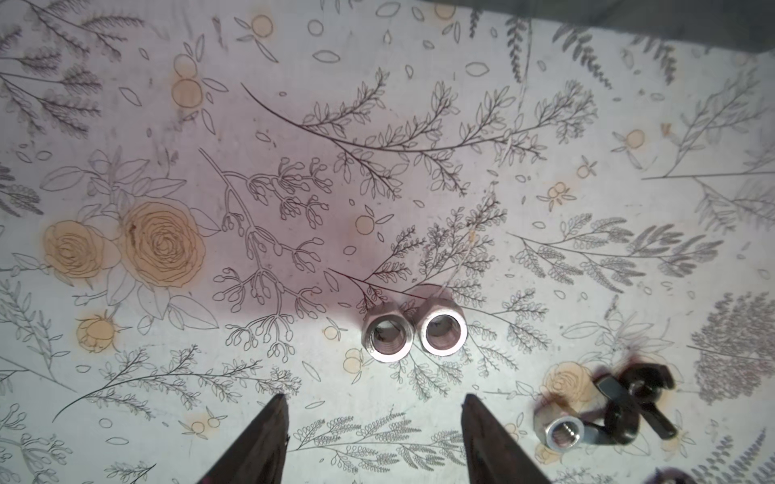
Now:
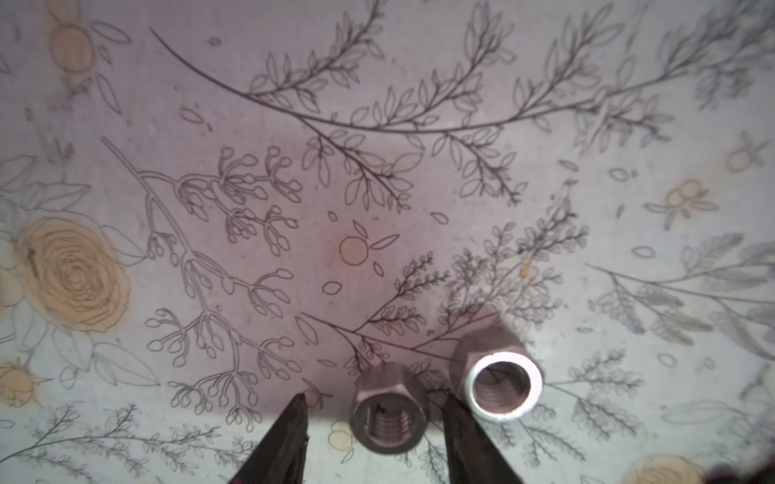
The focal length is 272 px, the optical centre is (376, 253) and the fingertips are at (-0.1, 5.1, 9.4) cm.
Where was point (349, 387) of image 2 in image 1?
[359, 322]
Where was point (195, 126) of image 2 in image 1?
[265, 143]
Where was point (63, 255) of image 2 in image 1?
[157, 229]
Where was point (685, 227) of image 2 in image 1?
[560, 209]
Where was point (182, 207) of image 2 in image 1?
[250, 195]
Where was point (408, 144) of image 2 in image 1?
[399, 158]
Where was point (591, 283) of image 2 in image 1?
[511, 245]
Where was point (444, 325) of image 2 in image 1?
[423, 274]
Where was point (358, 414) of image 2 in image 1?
[365, 341]
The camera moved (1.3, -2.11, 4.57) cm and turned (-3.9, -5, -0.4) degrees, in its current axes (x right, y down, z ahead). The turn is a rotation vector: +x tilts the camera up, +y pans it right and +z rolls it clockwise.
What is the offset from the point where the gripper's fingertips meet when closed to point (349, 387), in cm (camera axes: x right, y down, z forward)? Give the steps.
In image 1: (359, 322)
Lens distortion: small
Without the rotation = (359, 322) rotated by (3.9, 5, 0.4) degrees = (382, 302)
Shift in y = 302 - 387 = -85 px
Pixels from centre = 302 - 253 = 49 px
Depth = (focal length * move down - pixels from centre * move ahead) / shift = (272 * (-2.11) - 49 * 4.57) / (-85) = (-573.92 - 223.93) / (-85) = -797.85 / (-85) = 9.4 cm
Right of the camera ≈ -0.9 cm
Down from the camera ≈ 4.3 cm
From the fingertips = (right, down, depth) - fingertips = (-0.9, 4.3, 9.4) - (-0.1, 5.1, 9.4) = (-0.8, -0.8, 0.0) cm
Would closing now pinch that exact spot? yes
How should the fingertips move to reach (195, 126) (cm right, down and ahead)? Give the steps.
In image 1: (265, 143)
Lens distortion: small
Without the rotation = (265, 143) rotated by (3.9, 5, 0.4) degrees = (290, 124)
Shift in x = 290 - 195 = 95 px
Pixels from centre = 290 - 376 = -86 px
Depth = (focal length * move right - pixels from centre * move ahead) / shift = (272 * 1.3 - (-86) * 4.57) / 95 = (353.6 - (-393.02)) / 95 = 746.62 / 95 = 7.9 cm
Right of the camera ≈ -5.2 cm
Down from the camera ≈ -3.5 cm
From the fingertips = (right, down, depth) - fingertips = (-5.2, -3.5, 7.9) - (-0.1, 5.1, 9.4) = (-5.1, -8.6, -1.5) cm
Would closing now pinch that exact spot? no
